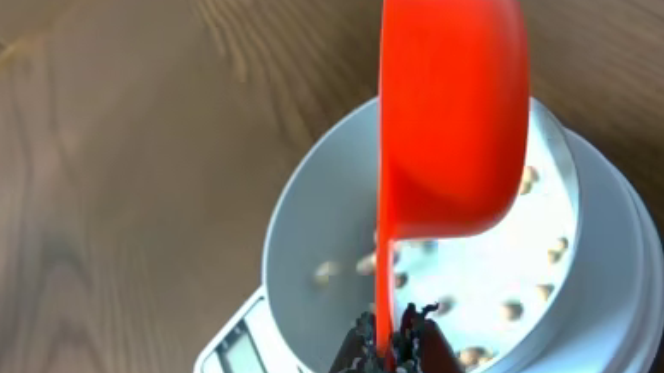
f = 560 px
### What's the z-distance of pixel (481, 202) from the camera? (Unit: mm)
107 mm.

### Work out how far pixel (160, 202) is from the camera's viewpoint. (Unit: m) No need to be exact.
0.44 m.

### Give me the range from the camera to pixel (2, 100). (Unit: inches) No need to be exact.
31 in.

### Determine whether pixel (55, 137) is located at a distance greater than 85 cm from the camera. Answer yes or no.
No.

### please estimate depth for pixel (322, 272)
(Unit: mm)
230 mm.

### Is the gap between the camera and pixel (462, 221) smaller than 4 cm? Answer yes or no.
No.

